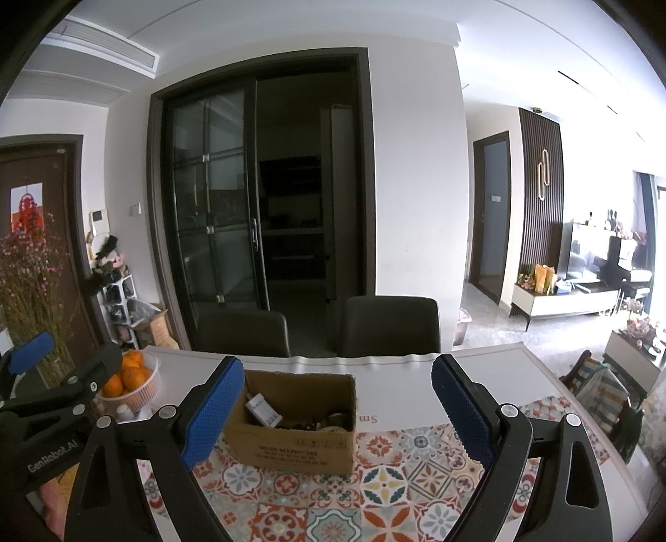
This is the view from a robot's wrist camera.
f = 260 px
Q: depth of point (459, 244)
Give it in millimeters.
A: 1482mm
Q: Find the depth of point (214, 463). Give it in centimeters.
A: 39.9cm
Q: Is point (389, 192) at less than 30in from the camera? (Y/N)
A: N
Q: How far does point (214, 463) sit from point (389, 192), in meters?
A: 1.454m
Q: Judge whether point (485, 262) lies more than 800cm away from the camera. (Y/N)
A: N
